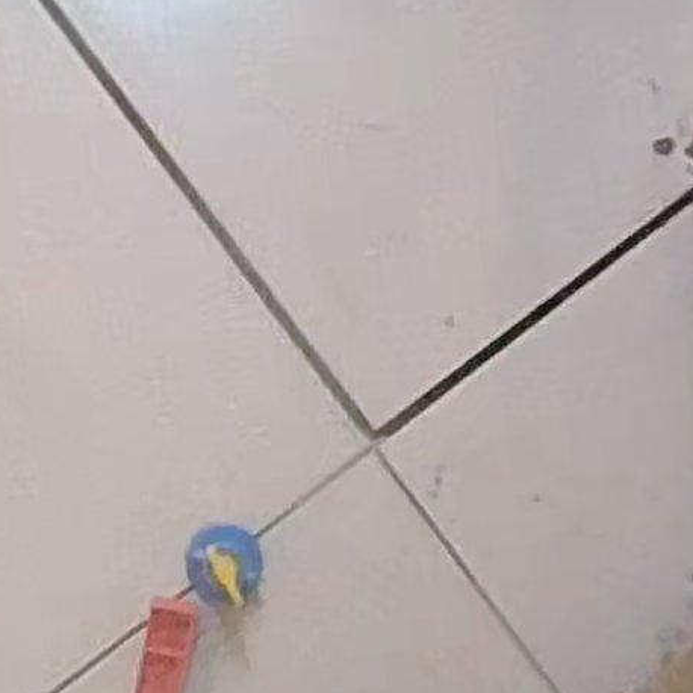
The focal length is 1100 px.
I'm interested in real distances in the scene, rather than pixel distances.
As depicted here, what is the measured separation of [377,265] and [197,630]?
182mm

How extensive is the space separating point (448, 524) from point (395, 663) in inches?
2.57

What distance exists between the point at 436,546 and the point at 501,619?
0.042 metres

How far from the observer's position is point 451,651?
509 mm

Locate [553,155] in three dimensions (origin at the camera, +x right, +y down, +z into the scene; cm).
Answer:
(9.9, -9.2, 53.1)

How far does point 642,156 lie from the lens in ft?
1.760

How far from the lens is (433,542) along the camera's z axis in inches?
20.20

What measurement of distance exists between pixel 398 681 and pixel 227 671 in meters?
0.076

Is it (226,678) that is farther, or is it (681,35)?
(681,35)

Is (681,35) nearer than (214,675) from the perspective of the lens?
No

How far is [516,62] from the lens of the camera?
53.4 centimetres

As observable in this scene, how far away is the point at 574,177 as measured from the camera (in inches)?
20.89

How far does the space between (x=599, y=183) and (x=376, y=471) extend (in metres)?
0.173

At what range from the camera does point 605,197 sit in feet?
1.743

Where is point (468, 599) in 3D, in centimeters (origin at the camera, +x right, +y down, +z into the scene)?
(5.4, 11.3, 51.1)

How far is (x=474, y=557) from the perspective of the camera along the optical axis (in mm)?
512

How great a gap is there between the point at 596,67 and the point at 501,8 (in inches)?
2.16

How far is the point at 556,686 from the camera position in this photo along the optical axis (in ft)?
1.655

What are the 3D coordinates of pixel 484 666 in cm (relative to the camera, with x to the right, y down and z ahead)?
(6.0, 14.0, 50.8)

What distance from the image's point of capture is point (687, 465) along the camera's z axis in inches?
20.56
